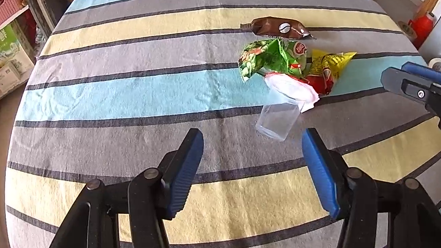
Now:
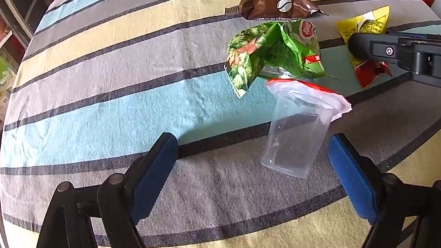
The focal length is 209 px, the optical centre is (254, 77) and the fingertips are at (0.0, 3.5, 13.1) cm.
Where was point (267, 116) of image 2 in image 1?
[262, 101]
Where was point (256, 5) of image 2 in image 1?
[264, 25]
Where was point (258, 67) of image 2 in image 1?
[260, 65]
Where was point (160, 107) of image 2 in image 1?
[186, 86]
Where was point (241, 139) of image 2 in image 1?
[242, 113]
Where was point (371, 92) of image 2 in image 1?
[340, 98]
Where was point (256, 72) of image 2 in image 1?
[257, 68]
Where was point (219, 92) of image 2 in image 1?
[231, 81]
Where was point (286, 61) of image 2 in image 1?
[280, 67]
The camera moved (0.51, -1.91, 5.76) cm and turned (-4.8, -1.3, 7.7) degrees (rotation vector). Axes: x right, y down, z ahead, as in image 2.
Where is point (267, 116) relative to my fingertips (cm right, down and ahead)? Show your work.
Same point in image 1: (262, 101)
Lens distortion: small
Corrected for the turn = (262, 101) rotated by (4.8, 1.3, -7.7) degrees = (269, 82)
Shift in y = 82 − 116 = -34 px
Pixels from centre = 82 − 77 = 5 px
Depth = (focal length × move down − pixels from centre × move ahead) ÷ shift = (209 × (-1.91) − 5 × 5.76) ÷ (-34) = (-399.19 − 28.8) ÷ (-34) = -427.99 ÷ (-34) = 12.6 cm
Right of the camera = (x − centre x) × depth ÷ focal length = (267 − 254) × 12.6 ÷ 209 = 0.8 cm
Down from the camera = (y − centre y) × depth ÷ focal length = (116 − 77) × 12.6 ÷ 209 = 2.4 cm
Offset = (right, down, depth) − fingertips = (0.8, 2.4, 12.6) − (0.0, 3.5, 13.1) = (0.8, -1.1, -0.5) cm
Would closing now pinch that exact spot? maybe
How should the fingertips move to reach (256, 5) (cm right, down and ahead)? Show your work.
Same point in image 1: (264, 25)
Lens distortion: small
Corrected for the turn = (264, 25) rotated by (4.8, 1.3, -7.7) degrees = (261, 5)
Shift in x = 261 − 256 = 5 px, too small to triangulate
Depth ≈ 16.2 cm
Right of the camera ≈ 0.2 cm
Down from the camera ≈ -5.8 cm
Offset = (right, down, depth) − fingertips = (0.2, -5.8, 16.2) − (0.0, 3.5, 13.1) = (0.2, -9.3, 3.1) cm
Would closing now pinch that exact spot? no
